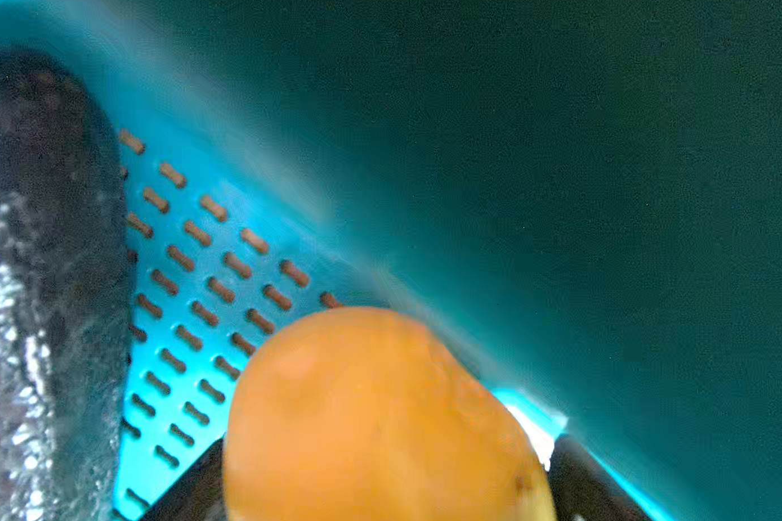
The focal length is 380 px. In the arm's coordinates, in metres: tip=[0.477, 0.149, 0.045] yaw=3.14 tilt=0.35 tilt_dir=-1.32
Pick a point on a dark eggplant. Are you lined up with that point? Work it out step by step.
Dark eggplant: at (13, 262)
Where the gripper would land: (390, 453)
Offset right in the image ≈ -0.078 m
Offset up in the image ≈ 0.047 m
Image right, in the arm's axes = (cos(yaw), sin(yaw)) = (cos(3.14), sin(3.14)) = (-1.000, 0.002)
Image up, in the arm's axes = (-sin(yaw), cos(yaw)) = (-0.002, -1.000)
Move = offset right · image right + offset up · image up = -0.078 · (-1.000, 0.002) + 0.047 · (-0.002, -1.000) = (0.078, -0.047) m
New position = tip + move = (0.477, 0.149) + (0.078, -0.047) = (0.555, 0.102) m
Length of the move = √(0.078² + (-0.047)²) = 0.091 m
Lined up (within 0.02 m)? 0.091 ≥ 0.02, so no
